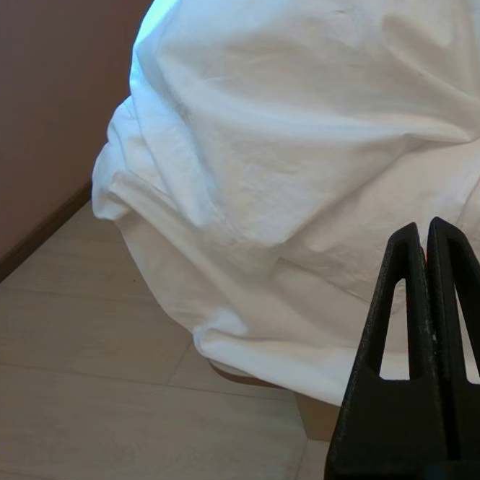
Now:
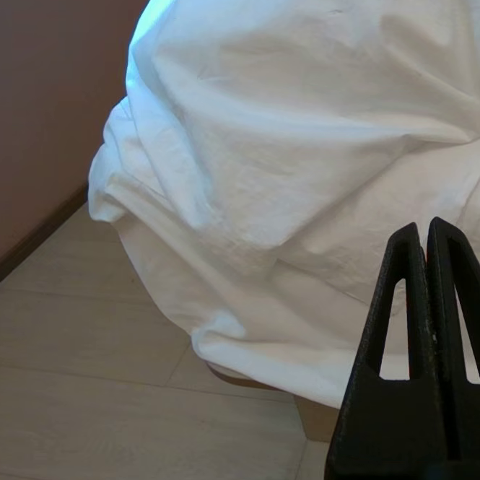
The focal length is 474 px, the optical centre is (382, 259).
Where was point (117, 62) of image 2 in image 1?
[120, 62]
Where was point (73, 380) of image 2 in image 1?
[74, 379]
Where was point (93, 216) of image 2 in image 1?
[97, 214]
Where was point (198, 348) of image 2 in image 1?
[200, 347]
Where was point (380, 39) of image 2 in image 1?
[381, 39]
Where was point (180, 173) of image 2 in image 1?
[184, 172]
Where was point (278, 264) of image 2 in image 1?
[280, 262]
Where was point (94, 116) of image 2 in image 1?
[97, 116]
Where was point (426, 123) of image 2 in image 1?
[427, 122]
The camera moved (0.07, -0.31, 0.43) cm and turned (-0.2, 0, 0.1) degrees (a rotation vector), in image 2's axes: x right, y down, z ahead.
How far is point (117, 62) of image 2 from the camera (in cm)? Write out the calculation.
Same point in image 1: (120, 62)
Lens distortion: small
Corrected for the turn = (120, 62) rotated by (0.2, 0, -0.1) degrees = (119, 61)
Disparity in x = 119 − 117 = 2 px, too small to triangulate
Estimated depth ≈ 147.6 cm
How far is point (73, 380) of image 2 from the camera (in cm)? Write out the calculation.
Same point in image 1: (74, 379)
Lens distortion: small
Corrected for the turn = (74, 379) rotated by (0.2, 0, -0.1) degrees = (74, 378)
Disparity in y = 378 − 380 = -2 px, too small to triangulate
Estimated depth ≈ 92.9 cm
